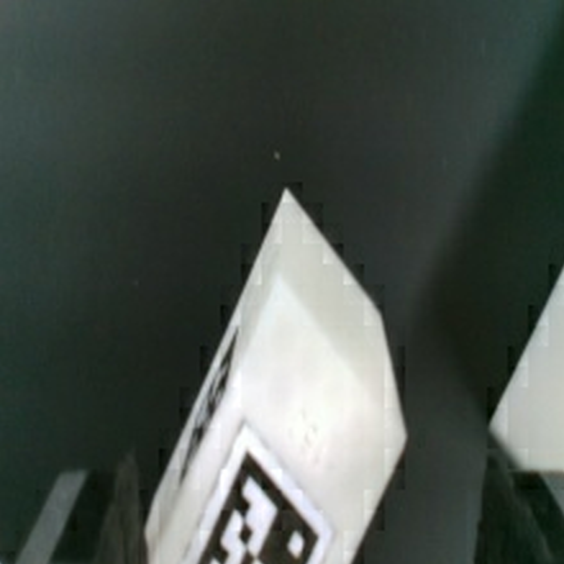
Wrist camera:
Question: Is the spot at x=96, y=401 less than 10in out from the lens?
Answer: yes

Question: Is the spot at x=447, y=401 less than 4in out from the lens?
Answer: no

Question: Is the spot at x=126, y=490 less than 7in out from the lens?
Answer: yes

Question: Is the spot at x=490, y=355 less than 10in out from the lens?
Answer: yes

